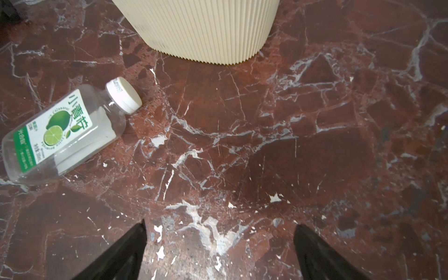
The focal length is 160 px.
(1) In the picture, would the cream slatted plastic bin at (212,31) be moved right or left to get to the lime bottle?
Solution: left
(2) Answer up or down. In the frame, which way is the lime bottle from the cream slatted plastic bin at (212,31)?
Solution: down
